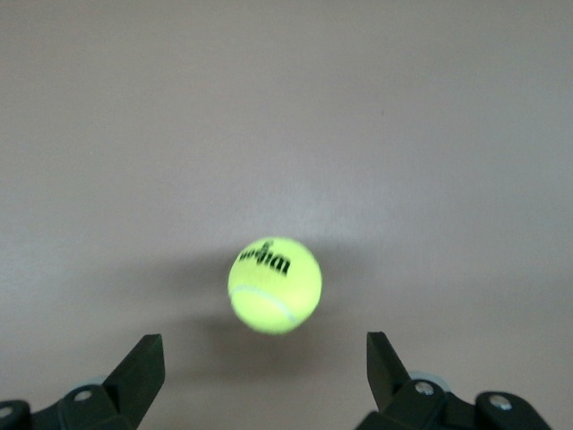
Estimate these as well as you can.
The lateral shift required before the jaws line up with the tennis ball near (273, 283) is 1 millimetre right.
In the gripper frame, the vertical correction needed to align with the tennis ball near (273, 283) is 5 millimetres up.
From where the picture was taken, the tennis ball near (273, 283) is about 240 millimetres away.
